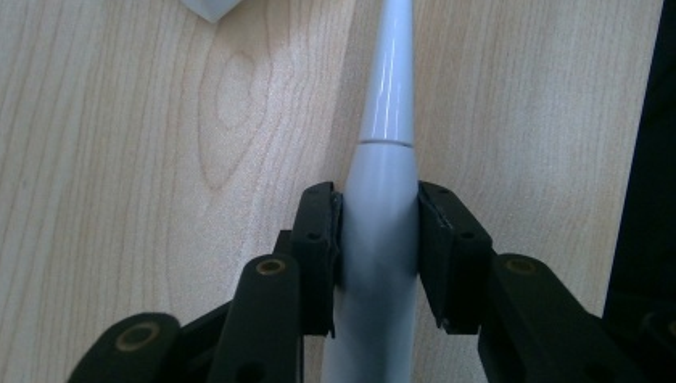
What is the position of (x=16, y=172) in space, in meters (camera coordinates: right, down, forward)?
(-0.101, -0.006, 0.109)

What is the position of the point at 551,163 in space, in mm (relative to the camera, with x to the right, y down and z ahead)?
(70, -9, 114)

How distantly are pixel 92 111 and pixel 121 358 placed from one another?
9.0 cm

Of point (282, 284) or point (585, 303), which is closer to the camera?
point (282, 284)

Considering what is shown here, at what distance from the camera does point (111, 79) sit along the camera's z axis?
110 millimetres

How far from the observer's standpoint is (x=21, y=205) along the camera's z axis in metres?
0.109

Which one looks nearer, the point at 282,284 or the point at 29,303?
the point at 282,284

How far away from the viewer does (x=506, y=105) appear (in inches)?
4.46

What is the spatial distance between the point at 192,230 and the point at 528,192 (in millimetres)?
109

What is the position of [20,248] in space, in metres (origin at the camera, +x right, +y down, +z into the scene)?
(-0.100, 0.018, 0.109)

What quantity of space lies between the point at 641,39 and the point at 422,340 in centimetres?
12.2

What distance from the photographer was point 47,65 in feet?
0.360

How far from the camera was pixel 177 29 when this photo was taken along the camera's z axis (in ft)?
0.363

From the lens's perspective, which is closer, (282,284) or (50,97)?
(282,284)

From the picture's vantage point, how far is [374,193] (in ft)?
0.274

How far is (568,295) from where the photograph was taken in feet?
0.201

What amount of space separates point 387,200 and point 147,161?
0.256 feet

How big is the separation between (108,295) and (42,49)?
0.264ft

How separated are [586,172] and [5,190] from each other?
0.612ft

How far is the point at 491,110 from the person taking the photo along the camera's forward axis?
0.113 meters

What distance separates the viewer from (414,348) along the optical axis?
11.3 cm
